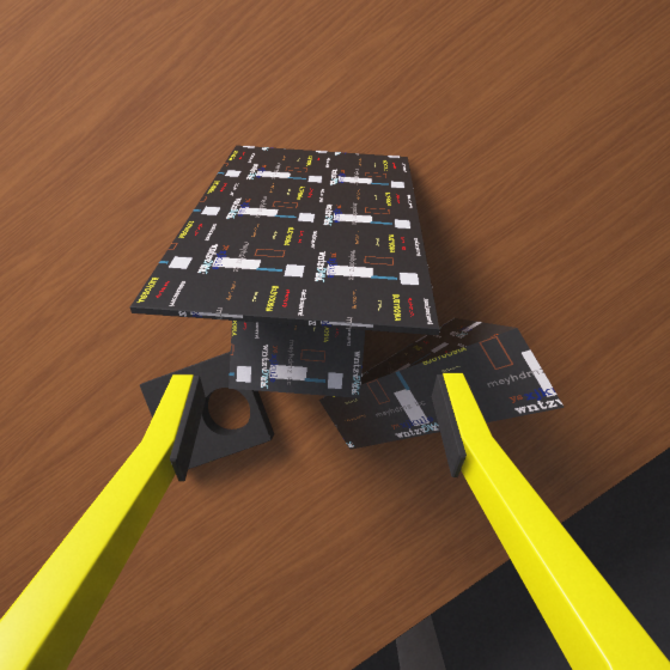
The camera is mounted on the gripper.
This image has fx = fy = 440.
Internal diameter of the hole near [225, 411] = 0.041 m
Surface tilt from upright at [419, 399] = 45°
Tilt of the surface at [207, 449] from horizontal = 0°
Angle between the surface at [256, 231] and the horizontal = 53°
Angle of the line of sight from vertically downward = 5°
